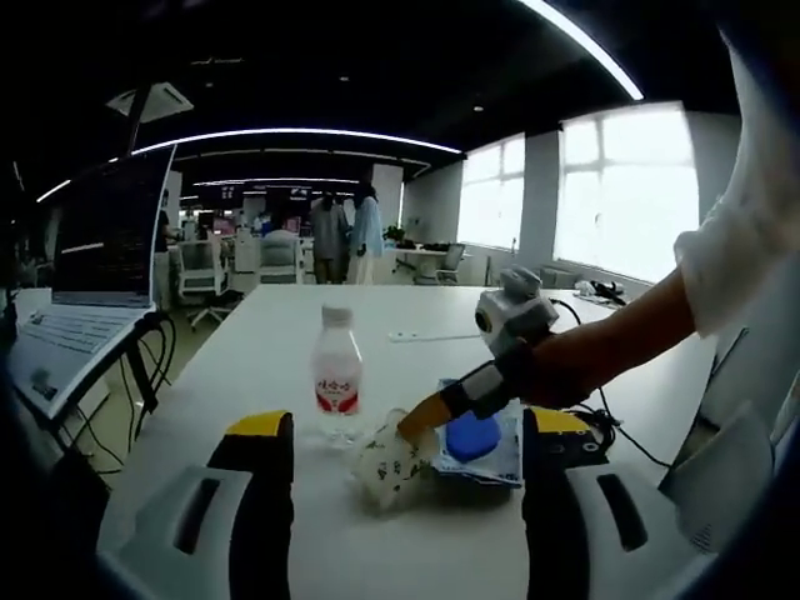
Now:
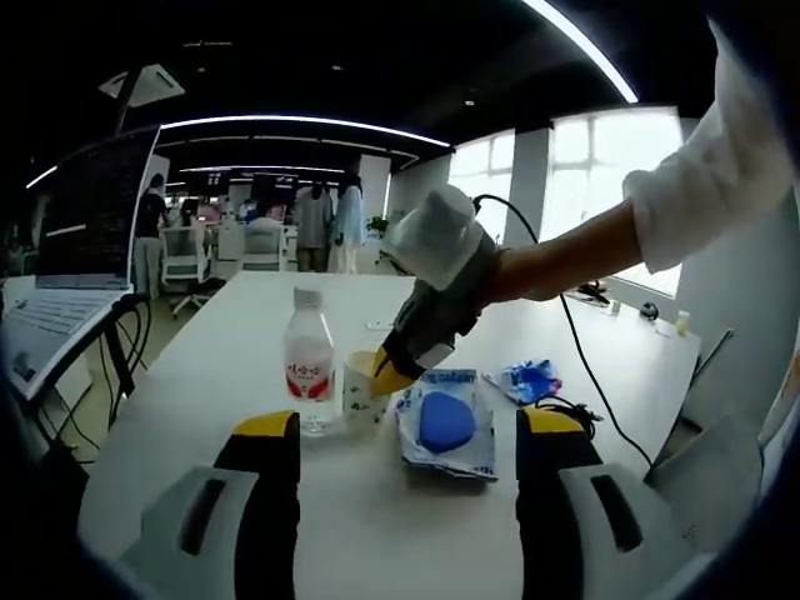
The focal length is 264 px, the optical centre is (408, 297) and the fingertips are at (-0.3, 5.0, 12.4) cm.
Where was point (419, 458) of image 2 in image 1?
[446, 467]
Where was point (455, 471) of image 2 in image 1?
[481, 479]
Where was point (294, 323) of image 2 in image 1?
[323, 340]
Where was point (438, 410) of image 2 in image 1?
[463, 419]
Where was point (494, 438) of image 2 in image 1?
[518, 445]
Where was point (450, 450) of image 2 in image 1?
[476, 458]
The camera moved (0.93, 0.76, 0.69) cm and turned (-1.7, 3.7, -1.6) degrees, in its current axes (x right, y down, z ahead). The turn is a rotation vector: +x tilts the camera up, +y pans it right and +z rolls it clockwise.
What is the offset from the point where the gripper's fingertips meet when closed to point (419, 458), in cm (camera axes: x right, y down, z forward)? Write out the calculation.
Match in image 1: (446, 467)
Lens distortion: too large to triangulate
Depth ≈ 23.6 cm
Right of the camera ≈ 1.1 cm
Down from the camera ≈ 16.6 cm
From the fingertips = (right, down, depth) − fingertips = (1.1, 16.6, 23.6) − (-0.3, 5.0, 12.4) = (1.4, 11.6, 11.2) cm
Is that point where the fingertips would close? no
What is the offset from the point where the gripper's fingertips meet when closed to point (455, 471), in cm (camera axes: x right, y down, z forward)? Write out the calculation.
Match in image 1: (481, 479)
Lens distortion: too large to triangulate
Depth ≈ 22.5 cm
Right of the camera ≈ 4.8 cm
Down from the camera ≈ 17.9 cm
From the fingertips = (right, down, depth) − fingertips = (4.8, 17.9, 22.5) − (-0.3, 5.0, 12.4) = (5.1, 12.9, 10.1) cm
Is that point where the fingertips would close? no
